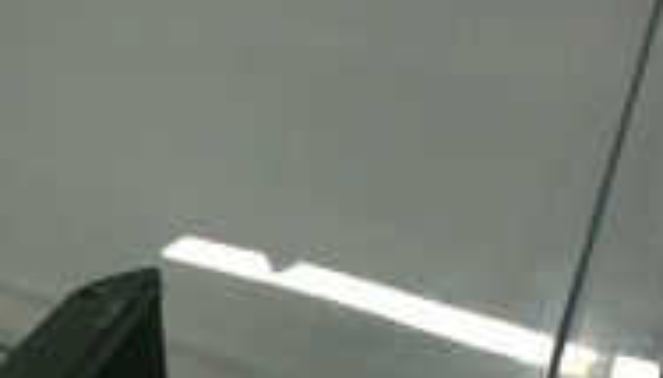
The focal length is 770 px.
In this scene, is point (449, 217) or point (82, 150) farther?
point (82, 150)

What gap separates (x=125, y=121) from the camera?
5.82 inches

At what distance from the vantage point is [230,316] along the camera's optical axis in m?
0.12

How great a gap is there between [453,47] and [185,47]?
5.2 centimetres

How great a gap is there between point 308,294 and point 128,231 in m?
0.03

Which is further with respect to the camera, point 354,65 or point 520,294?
point 354,65

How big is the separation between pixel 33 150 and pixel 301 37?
5.6cm

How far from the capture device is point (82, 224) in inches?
5.19

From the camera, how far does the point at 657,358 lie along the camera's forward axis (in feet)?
0.28

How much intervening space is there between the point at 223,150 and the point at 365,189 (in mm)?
28

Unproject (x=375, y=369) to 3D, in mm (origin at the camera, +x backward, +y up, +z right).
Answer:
(-113, -27, 7)

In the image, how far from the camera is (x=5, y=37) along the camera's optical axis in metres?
0.17

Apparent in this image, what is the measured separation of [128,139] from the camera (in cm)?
14.7

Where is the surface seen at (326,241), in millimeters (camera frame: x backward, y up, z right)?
(-125, -9, -1)

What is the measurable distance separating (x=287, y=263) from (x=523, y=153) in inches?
1.64

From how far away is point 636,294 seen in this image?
0.321 ft

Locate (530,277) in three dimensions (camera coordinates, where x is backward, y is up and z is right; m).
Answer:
(-0.112, -0.013, 0.030)

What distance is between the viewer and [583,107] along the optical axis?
12.1 centimetres

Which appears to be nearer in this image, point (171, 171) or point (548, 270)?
point (548, 270)

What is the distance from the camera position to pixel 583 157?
0.12m
